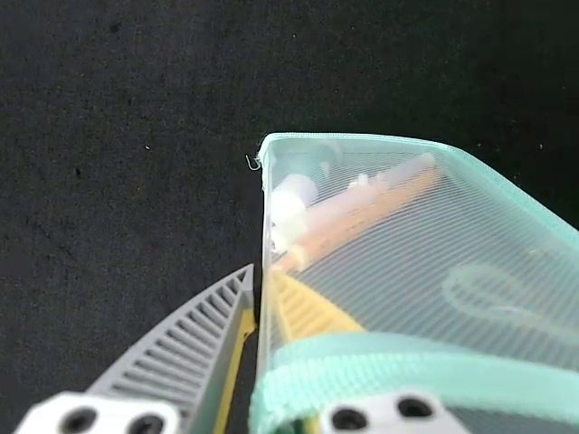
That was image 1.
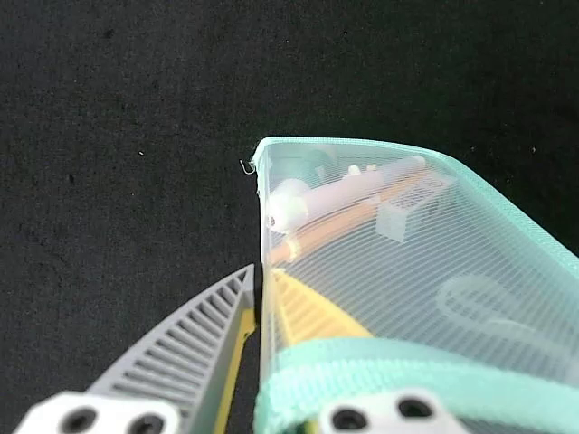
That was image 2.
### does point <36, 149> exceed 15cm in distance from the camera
Yes.

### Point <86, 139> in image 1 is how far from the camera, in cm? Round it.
24

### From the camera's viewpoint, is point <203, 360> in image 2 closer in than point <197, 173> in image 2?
Yes.

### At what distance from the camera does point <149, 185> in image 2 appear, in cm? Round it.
24

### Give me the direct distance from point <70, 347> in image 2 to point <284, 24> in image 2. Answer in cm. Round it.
23

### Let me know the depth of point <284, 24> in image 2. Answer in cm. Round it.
22

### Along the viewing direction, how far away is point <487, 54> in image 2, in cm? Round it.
23

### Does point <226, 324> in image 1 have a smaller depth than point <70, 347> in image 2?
Yes.

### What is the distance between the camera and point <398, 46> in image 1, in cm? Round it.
23

